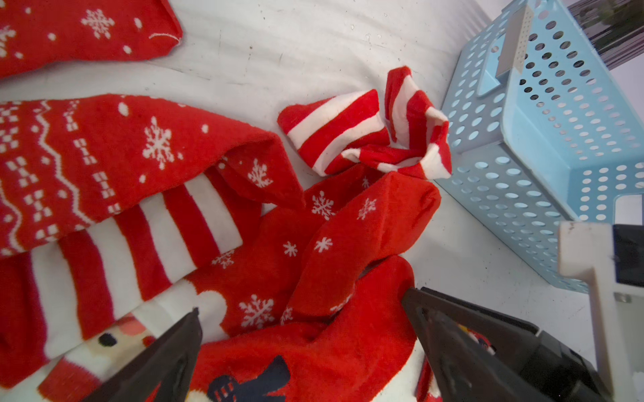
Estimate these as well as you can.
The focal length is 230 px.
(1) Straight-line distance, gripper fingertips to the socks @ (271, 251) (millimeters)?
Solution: 78 mm
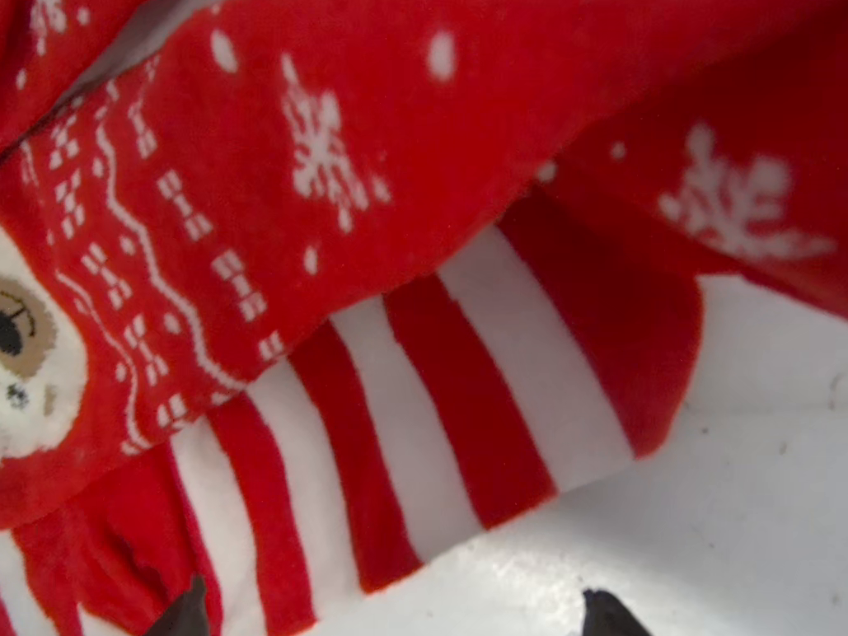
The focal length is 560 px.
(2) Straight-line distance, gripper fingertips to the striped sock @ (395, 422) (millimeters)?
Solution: 34 mm
